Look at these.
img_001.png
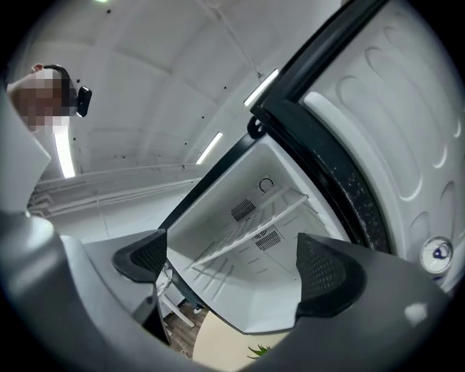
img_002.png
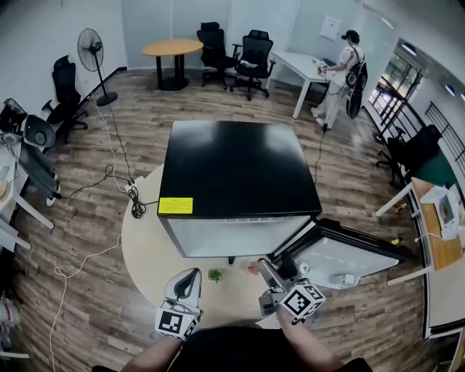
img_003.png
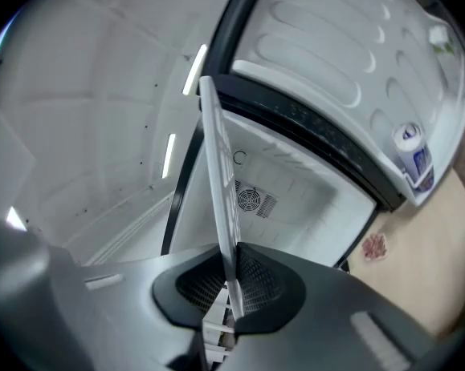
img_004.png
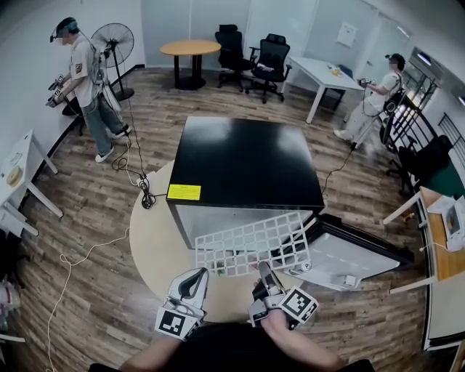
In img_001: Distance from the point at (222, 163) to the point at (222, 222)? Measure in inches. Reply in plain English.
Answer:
Close to 12.5 inches.
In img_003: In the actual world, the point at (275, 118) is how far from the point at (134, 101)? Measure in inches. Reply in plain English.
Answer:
I'd say 147.5 inches.
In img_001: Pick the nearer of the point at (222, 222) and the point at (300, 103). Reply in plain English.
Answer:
The closer one is the point at (300, 103).
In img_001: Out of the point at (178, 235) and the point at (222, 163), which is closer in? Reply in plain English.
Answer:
The point at (222, 163) is nearer.
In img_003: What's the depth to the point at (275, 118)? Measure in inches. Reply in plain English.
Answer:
It's about 5.9 inches away.
